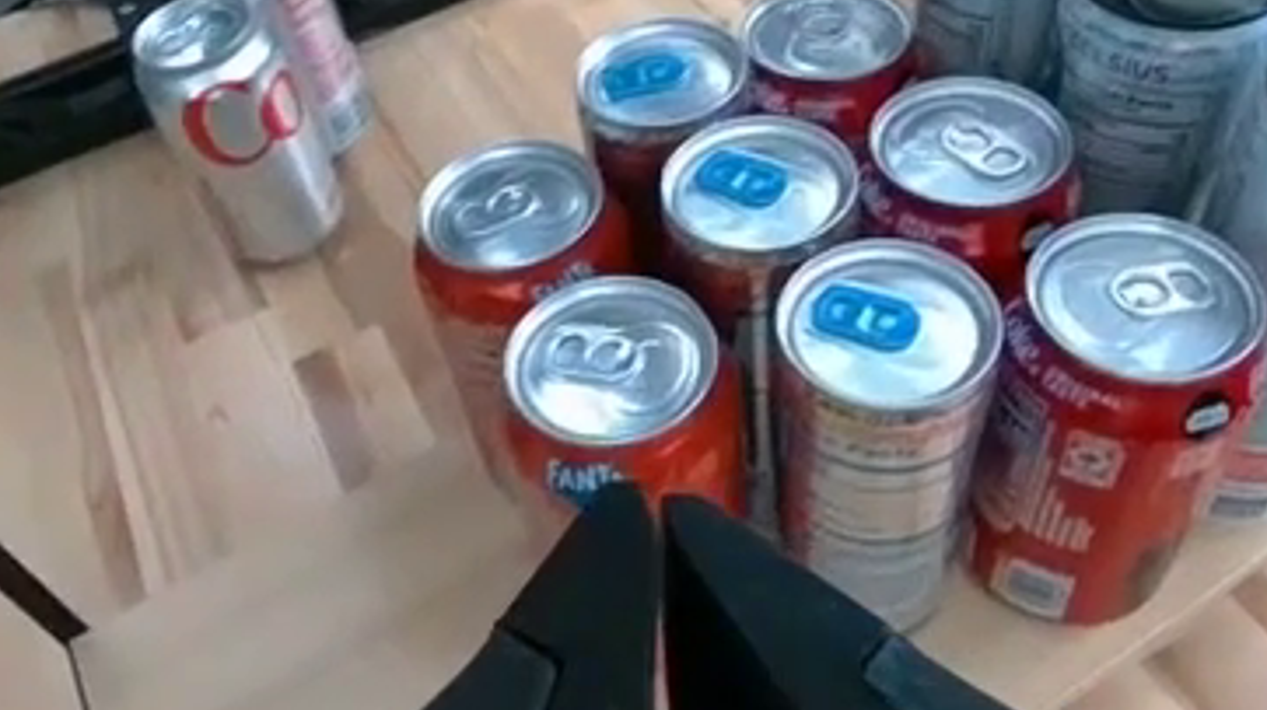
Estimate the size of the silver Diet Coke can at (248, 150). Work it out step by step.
Real span ≈ 12.9 cm
Endpoints: (175, 2), (300, 253)
Apparent span = √((300 − 175)² + (253 − 2)²) = 280 px
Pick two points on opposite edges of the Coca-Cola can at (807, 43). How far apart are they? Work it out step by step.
Real span ≈ 5.5 cm
Endpoints: (748, 17), (901, 85)
Apparent span = √((901 − 748)² + (85 − 17)²) = 167 px
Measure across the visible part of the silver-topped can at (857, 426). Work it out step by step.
Real span ≈ 4.7 cm
Endpoints: (777, 412), (974, 447)
Apparent span = √((974 − 777)² + (447 − 412)²) = 200 px
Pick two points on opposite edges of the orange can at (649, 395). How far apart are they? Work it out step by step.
Real span ≈ 5.7 cm
Endpoints: (509, 395), (740, 395)
Apparent span = 740 − 509 = 231 px
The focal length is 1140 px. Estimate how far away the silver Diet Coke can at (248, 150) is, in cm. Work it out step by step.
Distance = focal length × real span ÷ apparent span = 1140 × 12.9 ÷ 280 = 52.5 cm
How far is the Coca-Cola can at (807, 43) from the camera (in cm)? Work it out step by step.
Distance = focal length × real span ÷ apparent span = 1140 × 5.5 ÷ 167 = 37.5 cm
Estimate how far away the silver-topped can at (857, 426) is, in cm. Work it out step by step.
Distance = focal length × real span ÷ apparent span = 1140 × 4.7 ÷ 200 = 26.8 cm
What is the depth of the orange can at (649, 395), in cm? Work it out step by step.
Distance = focal length × real span ÷ apparent span = 1140 × 5.7 ÷ 231 = 28.1 cm
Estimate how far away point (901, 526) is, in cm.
28.7
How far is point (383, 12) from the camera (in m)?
0.691
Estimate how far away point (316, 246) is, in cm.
57.2
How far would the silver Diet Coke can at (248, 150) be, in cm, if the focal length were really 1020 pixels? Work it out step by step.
Distance = focal length × real span ÷ apparent span = 1020 × 12.9 ÷ 280 = 47.0 cm
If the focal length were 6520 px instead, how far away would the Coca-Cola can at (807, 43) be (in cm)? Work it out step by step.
Distance = focal length × real span ÷ apparent span = 6520 × 5.5 ÷ 167 = 214.7 cm
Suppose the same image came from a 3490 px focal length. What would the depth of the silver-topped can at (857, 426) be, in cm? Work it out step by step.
Distance = focal length × real span ÷ apparent span = 3490 × 4.7 ÷ 200 = 82.0 cm
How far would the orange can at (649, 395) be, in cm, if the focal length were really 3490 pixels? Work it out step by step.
Distance = focal length × real span ÷ apparent span = 3490 × 5.7 ÷ 231 = 86.1 cm
